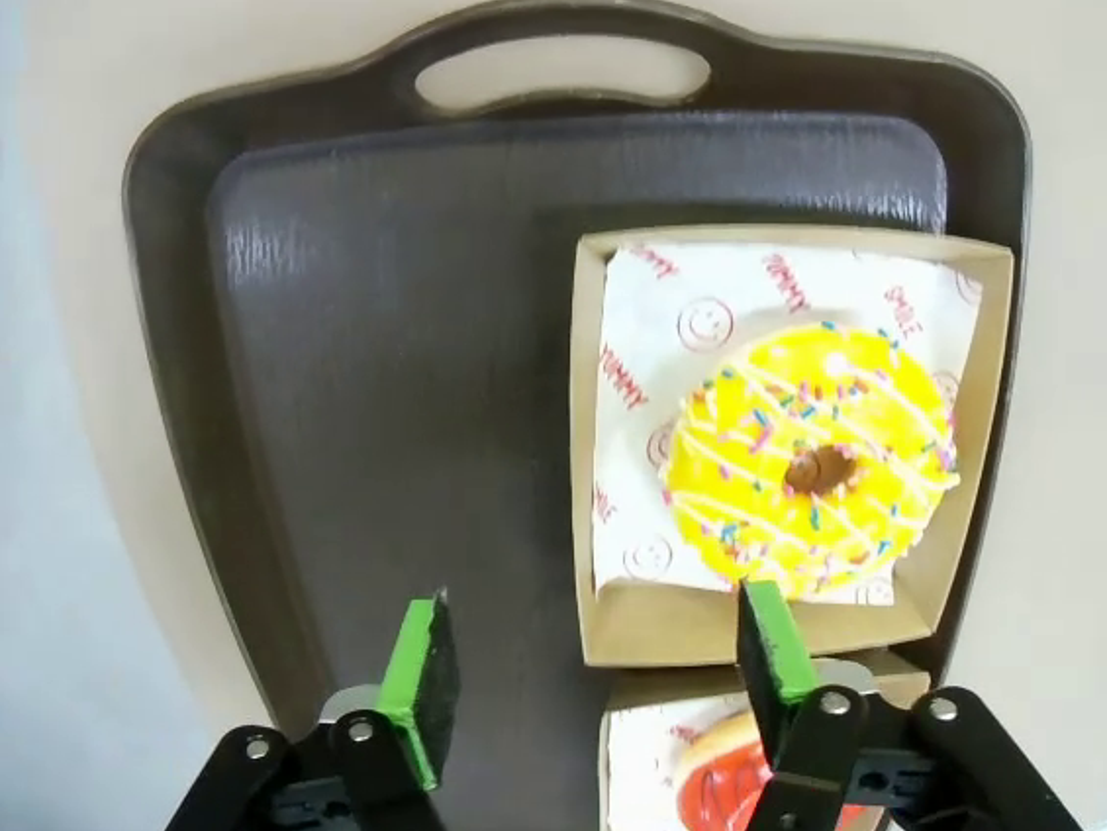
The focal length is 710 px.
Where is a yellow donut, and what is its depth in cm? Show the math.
Pixel: (810, 459)
Edges: (704, 558), (917, 364)
Span in the image = √((917 - 704)² + (558 - 364)²) = 288 px
Real span ≈ 9.4 cm
Depth = focal length × real span / span in the image = 710 × 9.4 / 288 = 23.2 cm
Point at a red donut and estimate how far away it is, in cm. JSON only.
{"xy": [712, 786], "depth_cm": 26.8}
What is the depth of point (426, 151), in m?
0.212
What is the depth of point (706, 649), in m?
0.243
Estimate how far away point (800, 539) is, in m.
0.225
